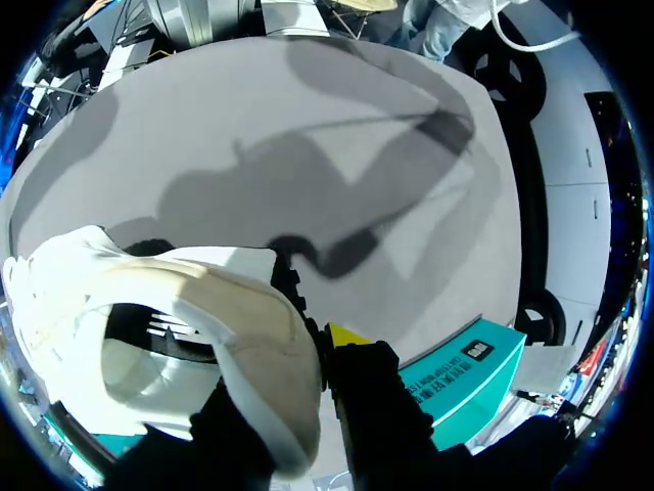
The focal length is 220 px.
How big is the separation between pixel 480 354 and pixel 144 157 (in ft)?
2.049

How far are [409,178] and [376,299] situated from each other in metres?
0.189

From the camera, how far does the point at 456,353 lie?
31.3 cm

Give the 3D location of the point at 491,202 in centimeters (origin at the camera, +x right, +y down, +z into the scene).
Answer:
(39.2, -9.9, 37.6)

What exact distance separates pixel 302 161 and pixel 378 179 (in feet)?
0.359

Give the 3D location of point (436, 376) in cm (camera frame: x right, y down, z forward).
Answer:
(19.5, 22.2, 27.5)

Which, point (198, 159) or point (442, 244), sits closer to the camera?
point (198, 159)

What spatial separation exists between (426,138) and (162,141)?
0.410 metres

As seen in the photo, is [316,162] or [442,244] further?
[442,244]

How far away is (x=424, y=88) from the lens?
30.9cm

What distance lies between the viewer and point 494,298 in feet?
1.323

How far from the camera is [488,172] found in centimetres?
37.3

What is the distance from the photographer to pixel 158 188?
0.690 ft

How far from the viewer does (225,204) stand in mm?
237

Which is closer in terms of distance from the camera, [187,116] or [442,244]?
[187,116]

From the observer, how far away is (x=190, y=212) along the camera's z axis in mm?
225

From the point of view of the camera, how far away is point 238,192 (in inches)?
9.48

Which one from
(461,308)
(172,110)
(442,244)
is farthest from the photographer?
(461,308)

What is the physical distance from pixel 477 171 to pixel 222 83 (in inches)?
19.82

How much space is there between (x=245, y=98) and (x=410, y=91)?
288 millimetres

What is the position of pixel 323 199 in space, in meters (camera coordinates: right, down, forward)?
(0.004, -0.057, 0.270)

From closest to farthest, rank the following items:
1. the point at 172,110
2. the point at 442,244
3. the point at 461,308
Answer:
1. the point at 172,110
2. the point at 442,244
3. the point at 461,308

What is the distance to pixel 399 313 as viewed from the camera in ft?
1.028
